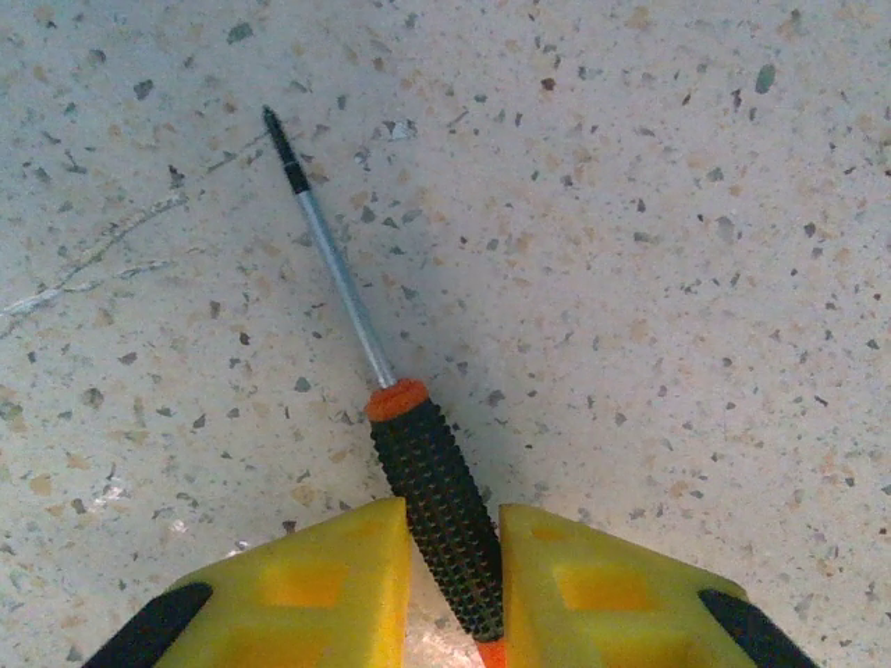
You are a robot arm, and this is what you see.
Q1. How much do the fingers need to go left or right to get in line with the screwdriver @ <425, 480>, in cm? Number only. Count right as positive.
A1. -0.5

Q2. Depth reading at the screwdriver @ <425, 480>, in cm? Number only.
A2. 8.8

Q3. wrist view, how much up or down to line the jaws with the screwdriver @ <425, 480>, in cm? Number only. Count down as positive.
A3. -1.2

